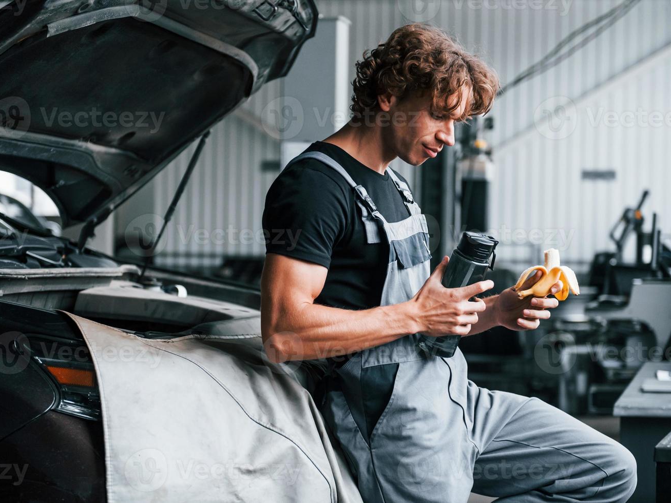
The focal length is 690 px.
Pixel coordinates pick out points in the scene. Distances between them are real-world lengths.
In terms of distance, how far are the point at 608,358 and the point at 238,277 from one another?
535cm

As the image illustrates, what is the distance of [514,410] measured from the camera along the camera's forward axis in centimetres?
157

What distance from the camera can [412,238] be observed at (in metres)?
1.49

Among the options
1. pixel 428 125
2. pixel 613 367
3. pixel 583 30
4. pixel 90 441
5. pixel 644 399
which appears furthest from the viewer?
pixel 583 30

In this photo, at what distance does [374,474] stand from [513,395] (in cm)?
44

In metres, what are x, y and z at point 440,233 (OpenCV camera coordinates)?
(0.79, -0.13, 5.23)

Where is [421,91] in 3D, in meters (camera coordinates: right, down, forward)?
(0.17, -0.32, 1.41)

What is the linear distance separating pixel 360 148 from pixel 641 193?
8.71 meters

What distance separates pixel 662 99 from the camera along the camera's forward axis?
9.31m

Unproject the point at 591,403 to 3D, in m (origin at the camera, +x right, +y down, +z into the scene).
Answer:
(1.66, 0.99, 4.53)

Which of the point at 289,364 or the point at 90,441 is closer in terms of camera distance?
the point at 90,441

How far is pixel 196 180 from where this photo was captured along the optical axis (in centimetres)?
1041

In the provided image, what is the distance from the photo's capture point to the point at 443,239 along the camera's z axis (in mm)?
5175

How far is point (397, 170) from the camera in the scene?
359 inches

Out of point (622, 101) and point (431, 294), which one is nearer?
point (431, 294)

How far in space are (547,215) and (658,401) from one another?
771 cm

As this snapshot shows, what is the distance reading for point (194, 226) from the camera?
10.6 m

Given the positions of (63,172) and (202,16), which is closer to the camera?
(202,16)

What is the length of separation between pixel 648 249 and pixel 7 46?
189 inches

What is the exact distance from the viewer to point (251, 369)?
1416 mm

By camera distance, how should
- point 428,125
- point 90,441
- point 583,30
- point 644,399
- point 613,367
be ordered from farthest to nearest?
point 583,30
point 613,367
point 644,399
point 428,125
point 90,441

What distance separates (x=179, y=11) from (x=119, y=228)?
9.42m

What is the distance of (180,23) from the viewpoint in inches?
62.8
